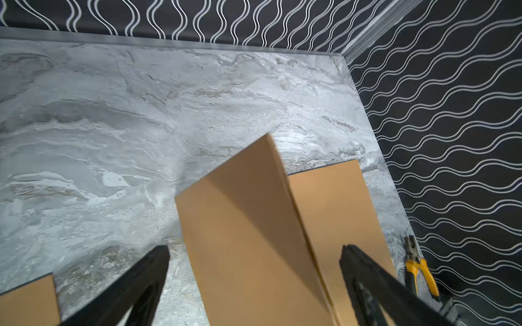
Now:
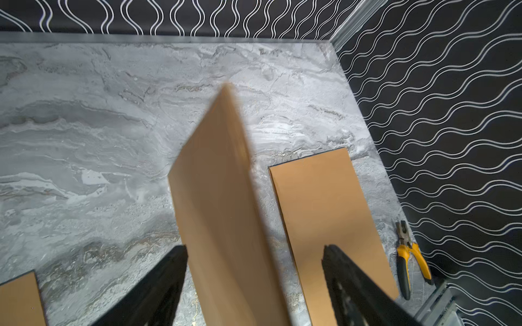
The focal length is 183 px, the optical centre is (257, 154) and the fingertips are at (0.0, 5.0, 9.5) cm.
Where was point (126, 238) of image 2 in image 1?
[144, 243]
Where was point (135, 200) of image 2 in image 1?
[154, 204]
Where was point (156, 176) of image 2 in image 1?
[175, 181]
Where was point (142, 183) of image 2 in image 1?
[161, 187]
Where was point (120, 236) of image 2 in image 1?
[138, 241]
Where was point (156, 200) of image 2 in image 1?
[174, 205]
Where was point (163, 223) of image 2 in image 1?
[180, 229]
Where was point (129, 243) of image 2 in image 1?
[147, 248]
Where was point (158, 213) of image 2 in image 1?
[176, 219]
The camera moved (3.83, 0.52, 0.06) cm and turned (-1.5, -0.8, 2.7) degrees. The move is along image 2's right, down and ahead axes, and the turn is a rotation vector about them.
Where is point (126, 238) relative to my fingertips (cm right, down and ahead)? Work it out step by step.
Match in image 1: (144, 243)
Lens distortion: small
Corrected for the turn = (144, 243) rotated by (1.5, 0.8, -2.7) degrees = (153, 241)
Parallax in x = 153 - 126 = 27 px
Pixels from centre = 153 - 257 = -104 px
Depth = (focal length * move right - pixels from centre * move ahead) / parallax = (183 * 3.83 - (-104) * 0.06) / 27 = (700.89 - (-6.24)) / 27 = 707.13 / 27 = 26.2 cm
Right of the camera ~ -18.7 cm
Down from the camera ~ 11.4 cm
From the fingertips = (right, down, depth) - fingertips = (-18.7, 11.4, 26.2) - (0.0, 5.0, 9.5) = (-18.7, 6.4, 16.7) cm
Between the fingers? no
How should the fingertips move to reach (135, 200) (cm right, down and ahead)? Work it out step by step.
Match in image 1: (154, 204)
Lens distortion: small
Corrected for the turn = (154, 204) rotated by (1.5, 0.8, -2.7) degrees = (160, 203)
Parallax in x = 160 - 135 = 25 px
Pixels from centre = 160 - 257 = -97 px
Depth = (focal length * move right - pixels from centre * move ahead) / parallax = (183 * 3.83 - (-97) * 0.06) / 25 = (700.89 - (-5.82)) / 25 = 706.71 / 25 = 28.3 cm
Right of the camera ~ -18.8 cm
Down from the camera ~ 6.7 cm
From the fingertips = (right, down, depth) - fingertips = (-18.8, 6.7, 28.3) - (0.0, 5.0, 9.5) = (-18.8, 1.7, 18.8) cm
Between the fingers? no
